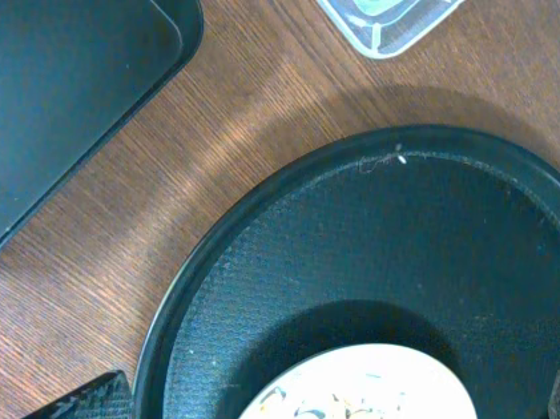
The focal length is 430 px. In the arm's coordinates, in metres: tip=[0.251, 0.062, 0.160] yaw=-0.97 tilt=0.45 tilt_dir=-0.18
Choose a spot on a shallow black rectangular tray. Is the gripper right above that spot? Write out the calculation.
Shallow black rectangular tray: pixel (41, 71)
Going straight down, the gripper lands at: (250, 256)
Offset right in the picture ~ -0.099 m
Offset up in the picture ~ 0.097 m
Picture right, in the arm's axes = (cos(yaw), sin(yaw)) = (cos(-0.97), sin(-0.97)) = (0.565, -0.825)
Picture up, in the arm's axes = (-sin(yaw), cos(yaw)) = (0.825, 0.565)
Move = offset right * picture right + offset up * picture up = -0.099 * (0.565, -0.825) + 0.097 * (0.825, 0.565) = (0.024, 0.136) m
Goal = tip + move = (0.251, 0.062) + (0.024, 0.136) = (0.275, 0.198) m
Length of the move = sqrt(0.024**2 + 0.136**2) = 0.138 m
Lined up (within 0.02 m)? 0.138 >= 0.02, so no
